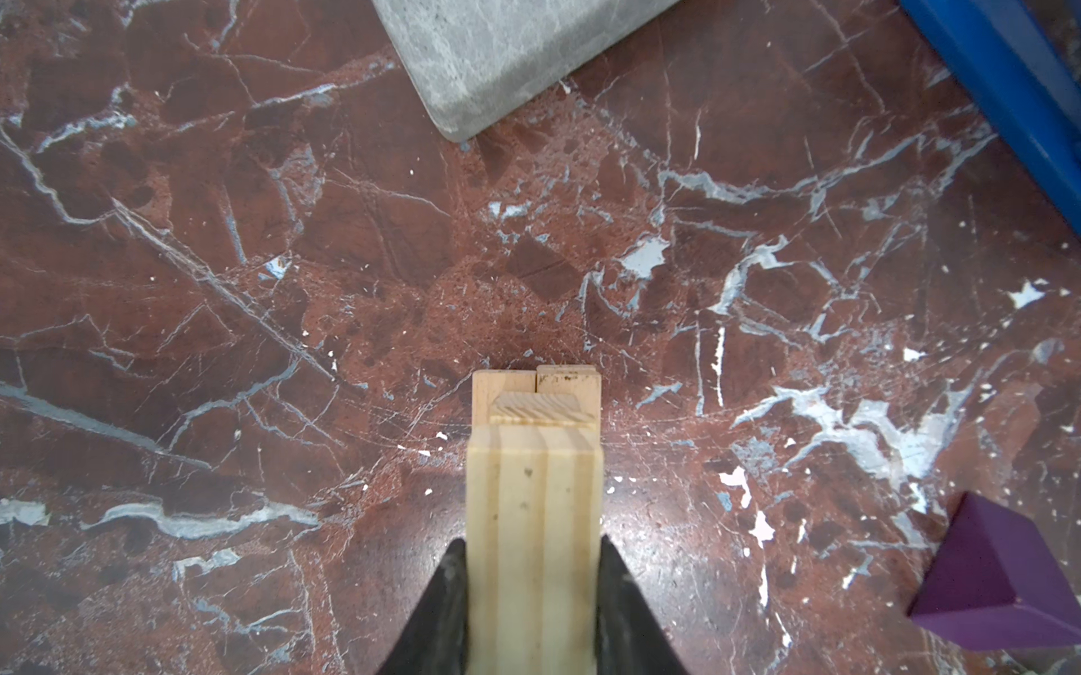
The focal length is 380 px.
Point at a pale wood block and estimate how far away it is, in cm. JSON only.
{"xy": [535, 469], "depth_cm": 8.4}
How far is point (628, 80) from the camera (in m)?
0.170
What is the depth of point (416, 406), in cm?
18.0
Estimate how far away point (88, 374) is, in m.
0.193
